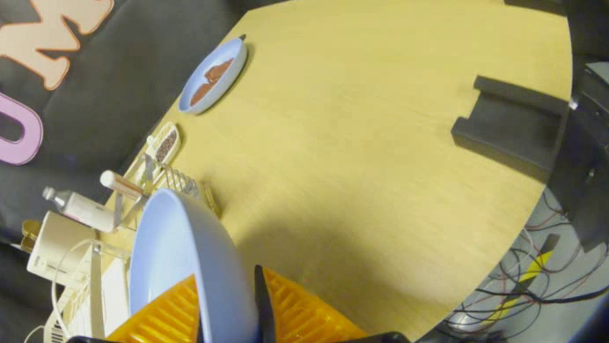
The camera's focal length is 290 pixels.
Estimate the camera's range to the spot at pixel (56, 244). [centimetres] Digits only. 44
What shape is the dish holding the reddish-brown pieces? Round and shallow
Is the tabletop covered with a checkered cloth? No, it's bare.
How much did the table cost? The photo can't tell us what the table cost.
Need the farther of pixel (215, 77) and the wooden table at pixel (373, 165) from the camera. pixel (215, 77)
